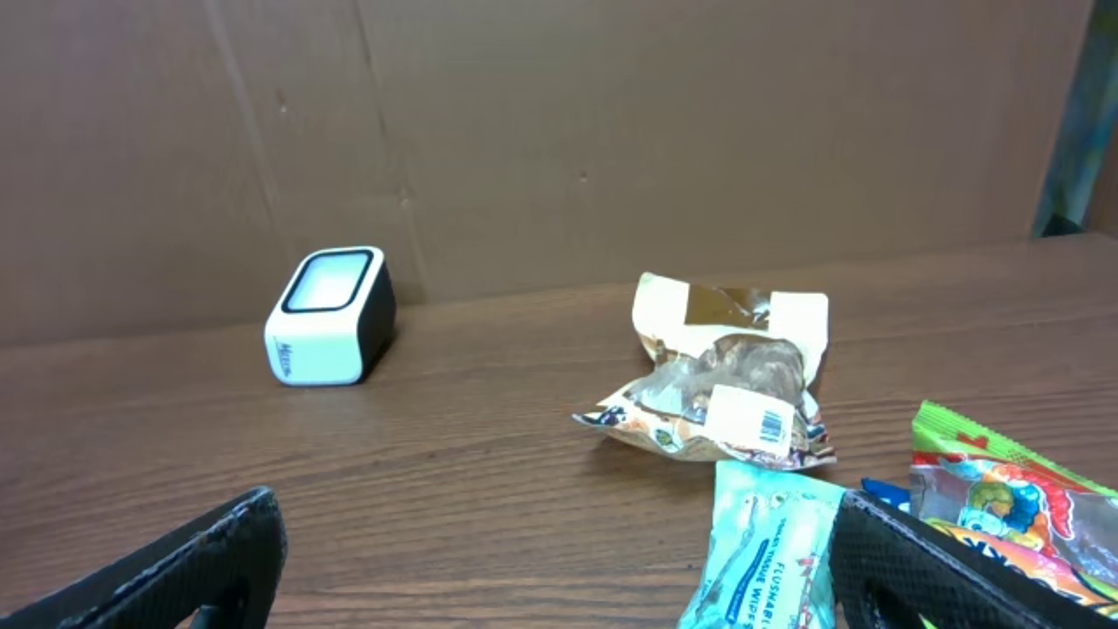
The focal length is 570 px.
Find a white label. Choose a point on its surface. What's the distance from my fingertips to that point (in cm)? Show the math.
Where the fingertips would meet: pixel (552, 520), depth ≈ 9.5 cm
White label: pixel (752, 416), depth ≈ 34.4 cm
Ahead = object depth - fingertip depth = 34.4 - 9.5 = 24.9 cm
Right of the fingertips ≈ 12.1 cm
Down from the fingertips ≈ 2.9 cm
Straight-line distance = √(ahead² + right² + down²) = √(24.9² + 12.1² + 2.9²) = 27.8 cm
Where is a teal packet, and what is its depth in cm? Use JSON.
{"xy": [766, 573], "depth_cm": 24.4}
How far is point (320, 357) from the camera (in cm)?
49.9
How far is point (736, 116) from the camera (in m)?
0.568
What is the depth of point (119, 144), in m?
0.596
